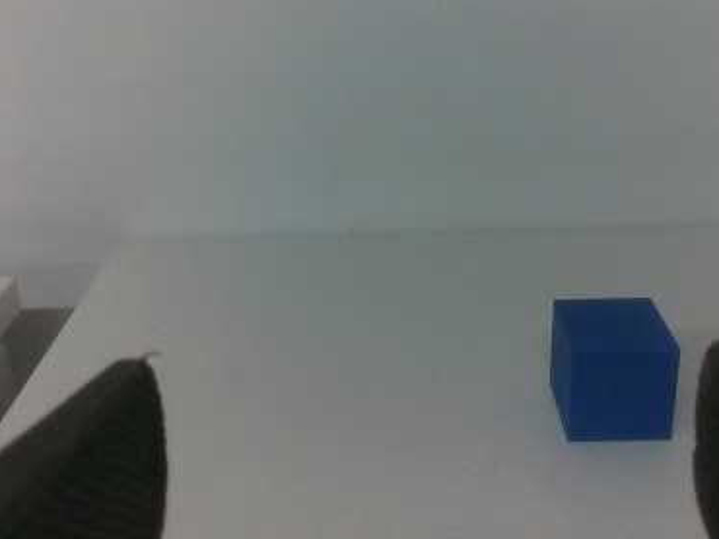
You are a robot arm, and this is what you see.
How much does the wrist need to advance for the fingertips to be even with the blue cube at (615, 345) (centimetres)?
26.1
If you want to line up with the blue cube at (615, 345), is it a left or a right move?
right
